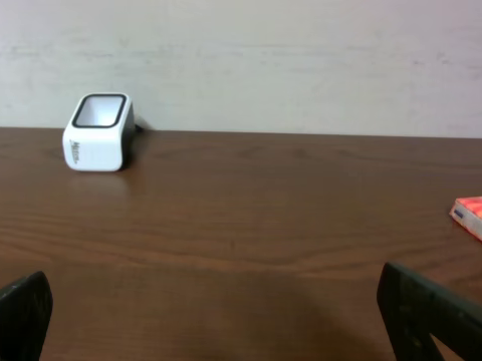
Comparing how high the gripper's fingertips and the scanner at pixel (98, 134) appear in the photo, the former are lower.
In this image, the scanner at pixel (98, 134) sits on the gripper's left.
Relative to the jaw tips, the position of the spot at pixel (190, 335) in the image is lower.
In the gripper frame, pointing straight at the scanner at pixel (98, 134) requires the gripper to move down.
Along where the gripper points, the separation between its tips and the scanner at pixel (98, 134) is 367 millimetres.
